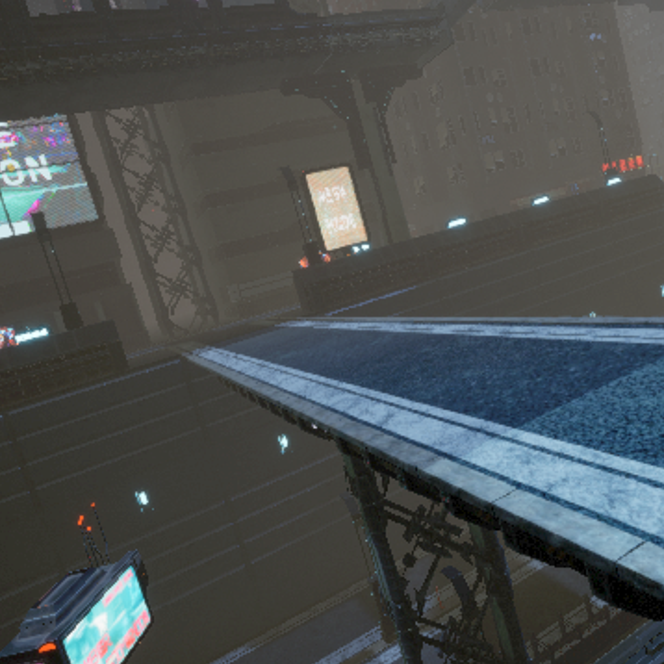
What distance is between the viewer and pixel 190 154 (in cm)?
3726

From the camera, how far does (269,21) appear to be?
25673 millimetres

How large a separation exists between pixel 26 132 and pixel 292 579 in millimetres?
25132

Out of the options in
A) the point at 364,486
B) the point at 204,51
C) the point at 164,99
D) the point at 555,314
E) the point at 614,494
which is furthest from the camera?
the point at 555,314

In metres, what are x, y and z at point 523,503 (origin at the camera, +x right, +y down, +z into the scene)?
(1.46, 1.29, 4.33)

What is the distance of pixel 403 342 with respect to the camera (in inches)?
501

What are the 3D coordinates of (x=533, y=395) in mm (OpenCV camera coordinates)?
(2379, 748, 6709)

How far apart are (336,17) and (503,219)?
12570 mm

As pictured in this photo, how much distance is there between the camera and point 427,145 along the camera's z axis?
144 feet

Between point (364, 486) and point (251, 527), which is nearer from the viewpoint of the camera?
point (364, 486)

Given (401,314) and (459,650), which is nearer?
(459,650)

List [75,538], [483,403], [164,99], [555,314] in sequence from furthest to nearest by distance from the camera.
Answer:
1. [555,314]
2. [164,99]
3. [75,538]
4. [483,403]

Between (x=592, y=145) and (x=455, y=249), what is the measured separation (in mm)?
24150

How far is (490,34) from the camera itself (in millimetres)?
41820

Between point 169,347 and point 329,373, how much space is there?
60.9 ft

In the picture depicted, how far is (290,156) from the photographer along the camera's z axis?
3642 cm

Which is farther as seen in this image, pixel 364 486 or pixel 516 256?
pixel 516 256

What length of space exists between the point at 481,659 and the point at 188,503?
14.2 m

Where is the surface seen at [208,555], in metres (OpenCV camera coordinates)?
(-4.73, 8.92, 24.90)

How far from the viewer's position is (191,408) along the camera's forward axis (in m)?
24.3

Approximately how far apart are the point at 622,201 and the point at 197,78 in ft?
77.6

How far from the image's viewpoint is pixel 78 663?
1103cm

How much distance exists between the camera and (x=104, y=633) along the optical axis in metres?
11.8
